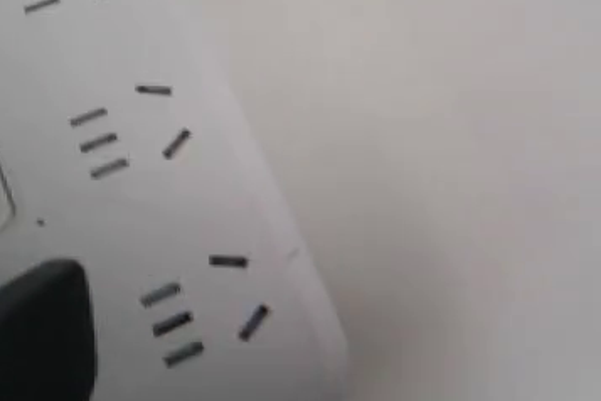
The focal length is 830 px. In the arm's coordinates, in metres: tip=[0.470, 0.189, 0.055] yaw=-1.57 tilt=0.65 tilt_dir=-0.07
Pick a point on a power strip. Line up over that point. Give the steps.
Power strip: pixel (47, 108)
Going straight down, the gripper lands at: (351, 370)
Error right in the picture: about -0.065 m
Error up in the picture: about 0.052 m
Picture right, in the arm's axes = (cos(yaw), sin(yaw)) = (cos(-1.57), sin(-1.57)) = (0.001, -1.000)
Picture up, in the arm's axes = (-sin(yaw), cos(yaw)) = (1.000, 0.001)
Move = error right * picture right + error up * picture up = -0.065 * (0.001, -1.000) + 0.052 * (1.000, 0.001) = (0.052, 0.065) m
Goal = tip + move = (0.470, 0.189) + (0.052, 0.065) = (0.522, 0.254) m
Length of the move = sqrt(0.052^2 + 0.065^2) = 0.083 m
Lined up to begin with (within 0.02 m)? 0.083 >= 0.02, so no
